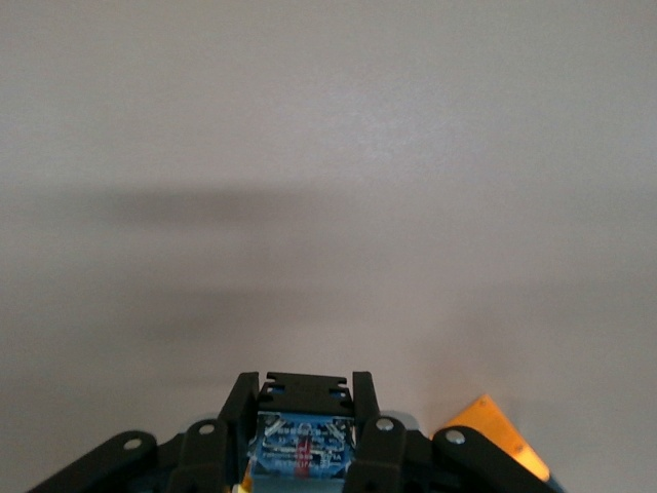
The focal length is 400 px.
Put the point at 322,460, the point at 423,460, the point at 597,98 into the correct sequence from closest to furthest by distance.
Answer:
the point at 423,460
the point at 322,460
the point at 597,98

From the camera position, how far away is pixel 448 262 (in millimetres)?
339

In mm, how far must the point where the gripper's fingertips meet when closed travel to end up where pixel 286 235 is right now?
178

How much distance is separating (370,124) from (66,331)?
0.30 m

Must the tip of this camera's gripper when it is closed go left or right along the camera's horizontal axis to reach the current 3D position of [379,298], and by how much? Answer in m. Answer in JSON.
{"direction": "right", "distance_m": 0.052}

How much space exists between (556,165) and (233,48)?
0.900 feet

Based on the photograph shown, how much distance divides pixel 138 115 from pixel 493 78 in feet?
0.91

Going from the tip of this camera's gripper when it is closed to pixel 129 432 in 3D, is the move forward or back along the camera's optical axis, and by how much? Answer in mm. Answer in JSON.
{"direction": "back", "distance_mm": 54}

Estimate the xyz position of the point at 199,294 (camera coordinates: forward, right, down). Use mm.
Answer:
(330, -109, 38)

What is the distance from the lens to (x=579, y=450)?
1.270 feet

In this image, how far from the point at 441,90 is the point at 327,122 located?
0.304 feet

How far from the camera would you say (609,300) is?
356 mm

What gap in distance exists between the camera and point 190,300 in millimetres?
331

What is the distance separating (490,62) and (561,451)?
36.8 centimetres

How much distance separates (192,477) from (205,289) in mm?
253

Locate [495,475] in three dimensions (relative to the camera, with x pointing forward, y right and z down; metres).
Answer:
(0.092, 0.039, 0.053)

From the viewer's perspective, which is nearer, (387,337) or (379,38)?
(379,38)

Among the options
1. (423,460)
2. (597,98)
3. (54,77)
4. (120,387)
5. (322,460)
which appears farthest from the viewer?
(120,387)

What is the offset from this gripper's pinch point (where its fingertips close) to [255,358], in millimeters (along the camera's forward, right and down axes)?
(181, -55, 37)

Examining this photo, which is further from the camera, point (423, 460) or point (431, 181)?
point (431, 181)

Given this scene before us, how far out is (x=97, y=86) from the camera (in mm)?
293

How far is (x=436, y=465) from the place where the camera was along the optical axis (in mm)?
105

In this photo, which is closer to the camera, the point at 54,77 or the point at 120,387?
the point at 54,77

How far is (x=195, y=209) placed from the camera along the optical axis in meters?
0.32

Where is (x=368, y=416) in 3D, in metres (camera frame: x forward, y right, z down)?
(0.124, 0.012, 0.053)

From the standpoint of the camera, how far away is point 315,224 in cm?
32.5

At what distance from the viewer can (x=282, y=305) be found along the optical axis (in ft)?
1.10
